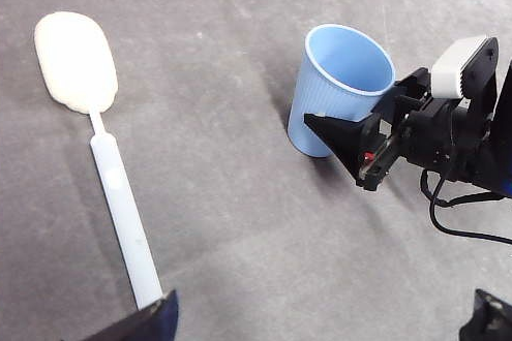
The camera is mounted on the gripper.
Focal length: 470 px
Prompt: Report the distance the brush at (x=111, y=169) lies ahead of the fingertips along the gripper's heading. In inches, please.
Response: Roughly 9.5 in ahead of the tips.

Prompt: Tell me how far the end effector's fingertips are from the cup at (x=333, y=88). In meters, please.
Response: 0.288 m.

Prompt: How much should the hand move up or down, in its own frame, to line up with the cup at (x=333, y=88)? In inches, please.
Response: The TCP, moving up or down in the tool frame to center on the cup at (x=333, y=88), needs to go 1.3 in up.

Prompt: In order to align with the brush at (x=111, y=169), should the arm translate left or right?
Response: Looks like left.

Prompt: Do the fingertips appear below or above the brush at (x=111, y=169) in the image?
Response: In the image, the fingertips are below the brush at (x=111, y=169).

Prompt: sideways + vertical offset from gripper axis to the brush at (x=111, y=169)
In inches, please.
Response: It's 6.6 in left and 1.0 in down in the gripper's frame.

